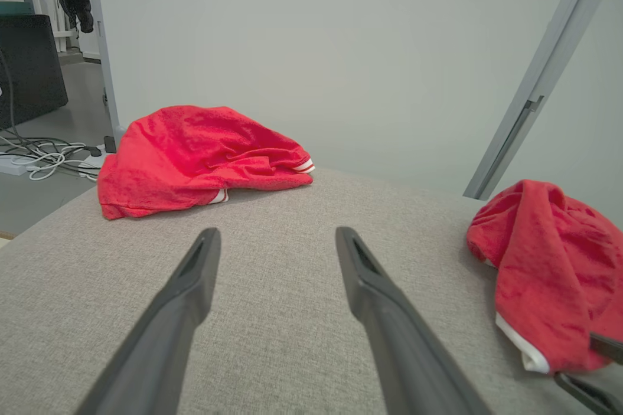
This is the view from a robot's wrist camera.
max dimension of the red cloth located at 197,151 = 22.5 centimeters
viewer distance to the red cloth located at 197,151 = 35.8 centimeters
